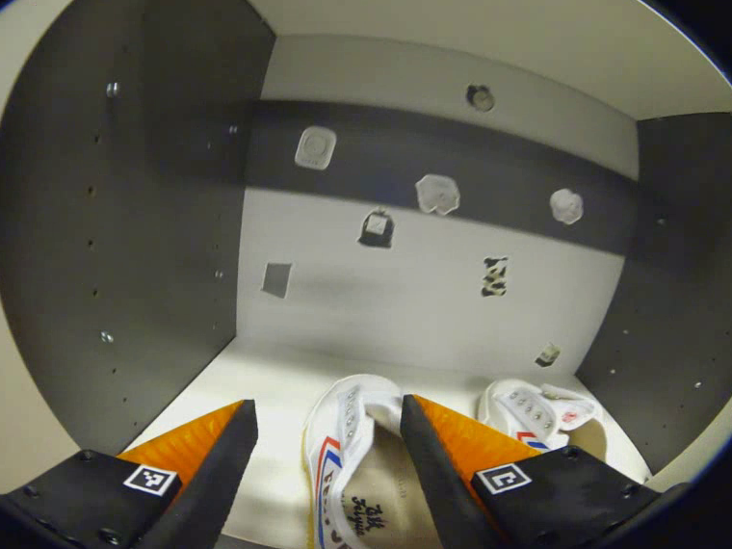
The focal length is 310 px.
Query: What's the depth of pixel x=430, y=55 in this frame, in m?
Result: 0.229 m
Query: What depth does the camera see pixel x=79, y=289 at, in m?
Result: 0.103 m
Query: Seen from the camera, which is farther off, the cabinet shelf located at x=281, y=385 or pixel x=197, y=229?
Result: The cabinet shelf located at x=281, y=385
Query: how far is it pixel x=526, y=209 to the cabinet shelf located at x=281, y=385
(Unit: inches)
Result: 12.9 in
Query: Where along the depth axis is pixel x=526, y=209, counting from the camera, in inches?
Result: 11.5 in
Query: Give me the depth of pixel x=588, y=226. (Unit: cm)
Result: 29.3 cm
